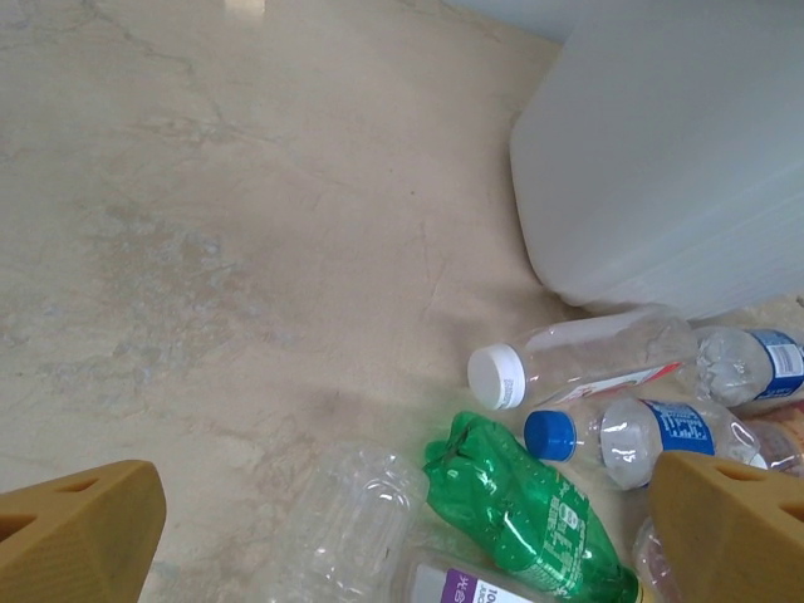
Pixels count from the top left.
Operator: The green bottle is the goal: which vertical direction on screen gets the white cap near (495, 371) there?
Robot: down
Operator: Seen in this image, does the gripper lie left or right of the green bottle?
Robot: left
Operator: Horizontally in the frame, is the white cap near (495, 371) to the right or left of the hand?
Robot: right
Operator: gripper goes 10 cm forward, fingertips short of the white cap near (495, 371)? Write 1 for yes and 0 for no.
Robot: 1
